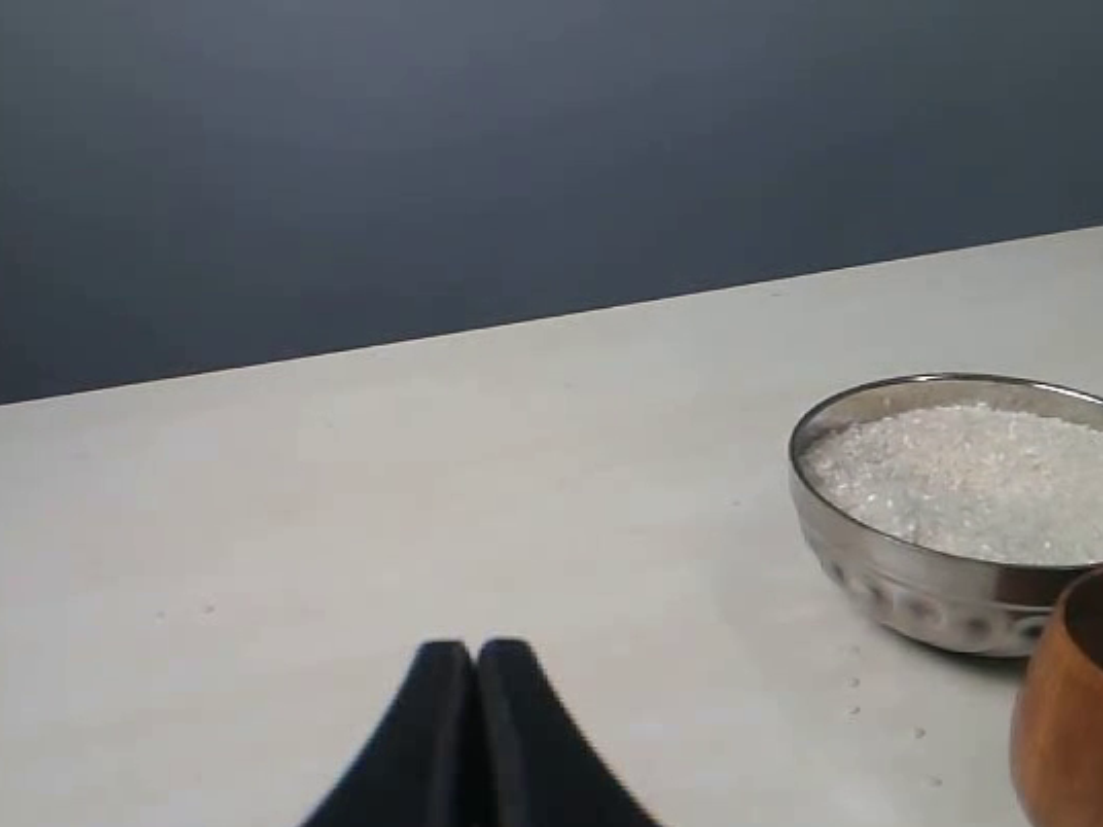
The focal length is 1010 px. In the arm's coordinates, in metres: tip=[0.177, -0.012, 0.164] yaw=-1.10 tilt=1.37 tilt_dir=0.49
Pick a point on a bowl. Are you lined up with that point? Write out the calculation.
Bowl: at (959, 513)
Spot straight below the gripper: below the picture
Error right in the picture ≈ 0.168 m
Error up in the picture ≈ 0.215 m
Picture right, in the arm's axes = (cos(yaw), sin(yaw)) = (cos(-1.10), sin(-1.10)) = (0.454, -0.891)
Picture up, in the arm's axes = (-sin(yaw), cos(yaw)) = (0.891, 0.454)
Move = error right * picture right + error up * picture up = 0.168 * (0.454, -0.891) + 0.215 * (0.891, 0.454) = (0.268, -0.052) m
Target = tip + move = (0.177, -0.012) + (0.268, -0.052) = (0.445, -0.064) m
Length of the move = sqrt(0.268^2 + (-0.052)^2) = 0.273 m
Lined up (within 0.02 m)? 0.273 >= 0.02, so no
